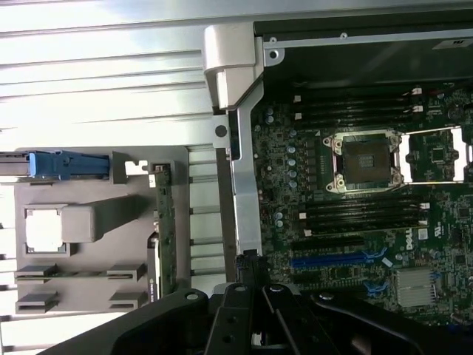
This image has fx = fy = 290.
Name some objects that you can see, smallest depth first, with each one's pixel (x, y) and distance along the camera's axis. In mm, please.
- green motherboard: [366, 193], 352 mm
- silver heat sink: [414, 287], 354 mm
- gray foam tray: [126, 244], 365 mm

